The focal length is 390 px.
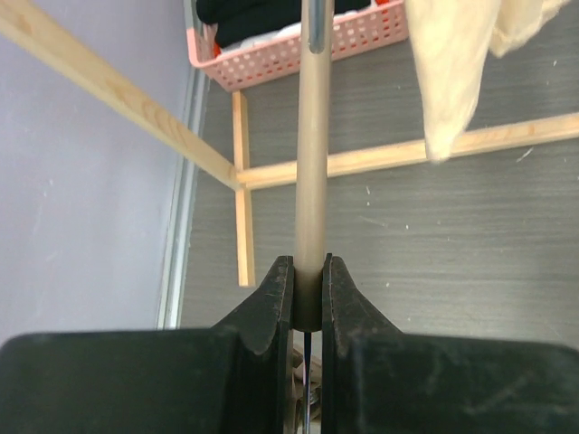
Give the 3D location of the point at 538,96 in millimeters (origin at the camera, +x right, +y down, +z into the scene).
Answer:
(301, -146, 453)

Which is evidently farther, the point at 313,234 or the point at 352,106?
the point at 352,106

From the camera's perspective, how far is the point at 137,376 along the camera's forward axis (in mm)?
33

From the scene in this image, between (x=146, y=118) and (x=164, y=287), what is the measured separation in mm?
298

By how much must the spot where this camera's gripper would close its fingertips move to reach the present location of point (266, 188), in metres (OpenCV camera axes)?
(-0.036, -0.057, 0.383)

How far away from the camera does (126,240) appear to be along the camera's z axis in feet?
1.719

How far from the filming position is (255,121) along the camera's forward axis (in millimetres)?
561

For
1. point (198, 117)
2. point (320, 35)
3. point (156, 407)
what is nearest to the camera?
point (156, 407)

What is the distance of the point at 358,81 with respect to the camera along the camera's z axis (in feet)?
1.730

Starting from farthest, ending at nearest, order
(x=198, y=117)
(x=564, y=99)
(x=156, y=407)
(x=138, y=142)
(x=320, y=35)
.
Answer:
(x=198, y=117)
(x=138, y=142)
(x=564, y=99)
(x=320, y=35)
(x=156, y=407)

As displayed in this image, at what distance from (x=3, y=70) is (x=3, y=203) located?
0.123 m

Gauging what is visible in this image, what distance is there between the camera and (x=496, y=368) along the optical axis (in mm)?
32

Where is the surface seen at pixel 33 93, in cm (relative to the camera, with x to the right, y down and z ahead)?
(-25.5, -12.4, 40.2)

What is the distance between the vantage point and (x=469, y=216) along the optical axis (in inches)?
17.56

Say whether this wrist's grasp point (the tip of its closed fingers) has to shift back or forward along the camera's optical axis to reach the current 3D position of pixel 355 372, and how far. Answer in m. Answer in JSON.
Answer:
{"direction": "back", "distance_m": 0.116}

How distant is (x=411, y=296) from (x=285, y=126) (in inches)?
11.05

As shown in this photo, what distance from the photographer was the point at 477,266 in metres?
0.432

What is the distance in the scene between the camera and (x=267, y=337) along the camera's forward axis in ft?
0.241

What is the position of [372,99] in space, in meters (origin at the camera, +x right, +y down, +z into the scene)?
(0.111, -0.157, 0.516)

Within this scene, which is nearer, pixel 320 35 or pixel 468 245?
pixel 320 35

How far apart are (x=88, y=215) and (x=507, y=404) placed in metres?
0.503

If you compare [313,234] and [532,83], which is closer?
[313,234]

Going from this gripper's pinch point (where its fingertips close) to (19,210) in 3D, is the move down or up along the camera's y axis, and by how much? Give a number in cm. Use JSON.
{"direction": "up", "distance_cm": 2.5}

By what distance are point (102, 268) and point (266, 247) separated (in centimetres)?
20.1

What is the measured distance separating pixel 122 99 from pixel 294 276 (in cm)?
25.0

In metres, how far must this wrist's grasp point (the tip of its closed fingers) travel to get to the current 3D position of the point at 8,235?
0.352

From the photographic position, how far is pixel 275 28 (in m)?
0.520
